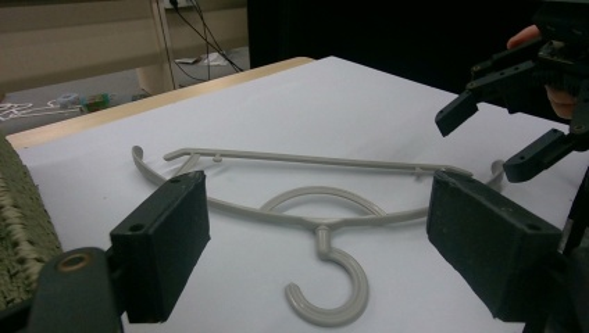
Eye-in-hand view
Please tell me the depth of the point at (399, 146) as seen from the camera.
40.1 cm

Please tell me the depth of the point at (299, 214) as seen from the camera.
29.6 cm

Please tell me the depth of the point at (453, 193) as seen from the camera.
8.8 cm

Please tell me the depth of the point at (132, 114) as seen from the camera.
47.7 cm

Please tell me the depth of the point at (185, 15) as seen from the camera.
145.0 cm

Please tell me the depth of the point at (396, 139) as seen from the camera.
41.3 cm

